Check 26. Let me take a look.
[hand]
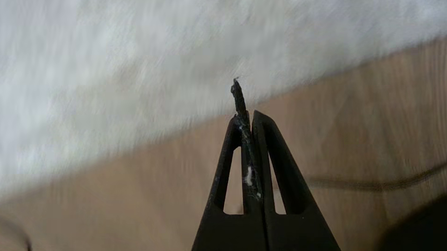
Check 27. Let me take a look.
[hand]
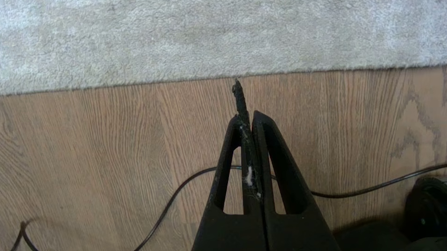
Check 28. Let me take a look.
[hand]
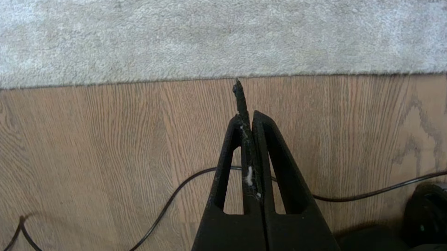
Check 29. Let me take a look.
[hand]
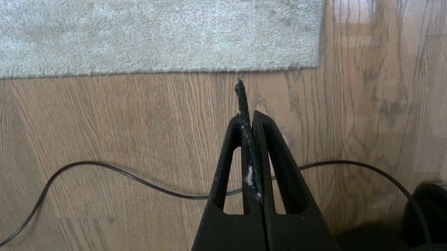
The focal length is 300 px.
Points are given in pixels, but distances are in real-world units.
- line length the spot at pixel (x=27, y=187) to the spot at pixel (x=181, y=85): 36.8cm
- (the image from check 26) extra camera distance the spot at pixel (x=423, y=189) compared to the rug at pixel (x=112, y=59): 10.5cm
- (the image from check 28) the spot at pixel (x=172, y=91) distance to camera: 48.5cm
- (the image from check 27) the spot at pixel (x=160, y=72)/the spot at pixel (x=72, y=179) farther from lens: The spot at pixel (x=72, y=179)
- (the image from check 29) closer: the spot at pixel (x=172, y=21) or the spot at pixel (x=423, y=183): The spot at pixel (x=172, y=21)
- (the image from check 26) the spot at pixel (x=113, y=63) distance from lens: 41.8cm
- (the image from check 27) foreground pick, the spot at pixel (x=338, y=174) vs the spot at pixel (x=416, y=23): The spot at pixel (x=416, y=23)
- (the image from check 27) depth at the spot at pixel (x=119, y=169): 54.3cm
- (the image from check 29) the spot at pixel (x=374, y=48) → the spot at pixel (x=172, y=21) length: 29.8cm
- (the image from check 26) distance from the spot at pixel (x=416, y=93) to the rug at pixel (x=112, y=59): 43.5cm
